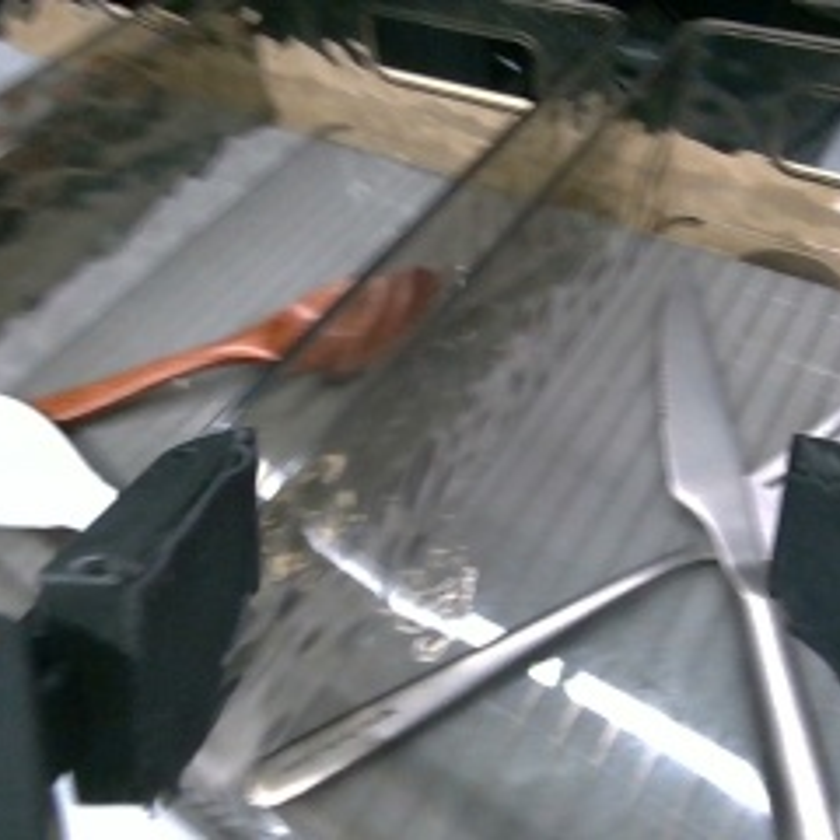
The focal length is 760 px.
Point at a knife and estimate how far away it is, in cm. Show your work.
Pixel: (383, 722)
Edges: (246, 796), (678, 556)
Size in pixels = sqrt((678 - 246)^2 + (796 - 556)^2) = 494 px
Actual size ≈ 12.5 cm
Depth = focal length * actual size / size in pixels = 760 * 12.5 / 494 = 19.2 cm
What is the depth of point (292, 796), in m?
0.180
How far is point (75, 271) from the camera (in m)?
0.298
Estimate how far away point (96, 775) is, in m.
0.066
